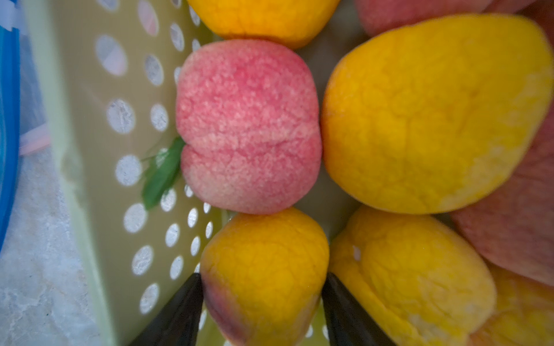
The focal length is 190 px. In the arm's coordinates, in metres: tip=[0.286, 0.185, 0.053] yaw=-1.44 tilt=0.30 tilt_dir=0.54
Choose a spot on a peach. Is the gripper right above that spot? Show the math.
Peach: at (249, 107)
Spot straight below the gripper: (265, 283)
Offset right in the picture ≈ -0.004 m
Offset up in the picture ≈ 0.075 m
Picture right, in the arm's axes = (cos(yaw), sin(yaw)) = (cos(-1.44), sin(-1.44)) = (0.130, -0.991)
Picture up, in the arm's axes = (-sin(yaw), cos(yaw)) = (0.991, 0.130)
Move = offset right · picture right + offset up · picture up = -0.004 · (0.130, -0.991) + 0.075 · (0.991, 0.130) = (0.074, 0.014) m
New position = tip + move = (0.286, 0.185) + (0.074, 0.014) = (0.360, 0.199) m
Distance to move = √(0.074² + 0.014²) = 0.075 m
Lined up (within 0.02 m)? 0.075 ≥ 0.02, so no
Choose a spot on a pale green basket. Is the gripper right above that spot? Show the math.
Pale green basket: at (112, 49)
Spot straight below the gripper: (265, 283)
Offset right in the picture ≈ -0.042 m
Offset up in the picture ≈ 0.089 m
Picture right, in the arm's axes = (cos(yaw), sin(yaw)) = (cos(-1.44), sin(-1.44)) = (0.130, -0.991)
Picture up, in the arm's axes = (-sin(yaw), cos(yaw)) = (0.991, 0.130)
Move = offset right · picture right + offset up · picture up = -0.042 · (0.130, -0.991) + 0.089 · (0.991, 0.130) = (0.083, 0.053) m
New position = tip + move = (0.286, 0.185) + (0.083, 0.053) = (0.369, 0.238) m
Distance to move = √(0.083² + 0.053²) = 0.098 m
Lined up (within 0.02 m)? 0.098 ≥ 0.02, so no
